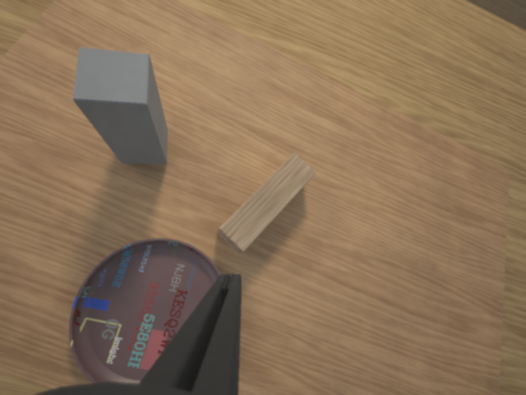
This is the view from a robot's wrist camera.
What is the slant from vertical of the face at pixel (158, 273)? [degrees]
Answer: 90
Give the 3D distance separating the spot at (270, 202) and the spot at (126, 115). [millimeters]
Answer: 149
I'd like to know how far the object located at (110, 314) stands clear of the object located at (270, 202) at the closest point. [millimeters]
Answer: 25
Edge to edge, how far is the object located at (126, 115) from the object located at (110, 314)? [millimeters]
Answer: 84
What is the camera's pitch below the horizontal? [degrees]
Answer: 70
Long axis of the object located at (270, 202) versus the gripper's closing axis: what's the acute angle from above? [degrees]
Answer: 46
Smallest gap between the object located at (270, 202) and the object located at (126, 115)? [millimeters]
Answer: 94
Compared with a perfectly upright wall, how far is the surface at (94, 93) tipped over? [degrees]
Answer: 90
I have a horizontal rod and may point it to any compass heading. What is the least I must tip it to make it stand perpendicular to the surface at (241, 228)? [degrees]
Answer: 90
